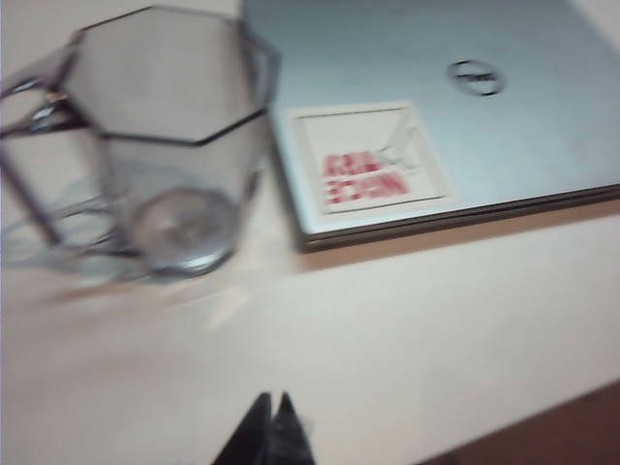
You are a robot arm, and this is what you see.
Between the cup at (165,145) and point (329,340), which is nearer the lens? That would be the cup at (165,145).
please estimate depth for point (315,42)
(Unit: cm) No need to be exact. 33 centimetres.
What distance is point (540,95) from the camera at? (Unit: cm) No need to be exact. Roughly 33 centimetres.
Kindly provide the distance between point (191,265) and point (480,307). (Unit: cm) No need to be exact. Estimated: 16 centimetres.
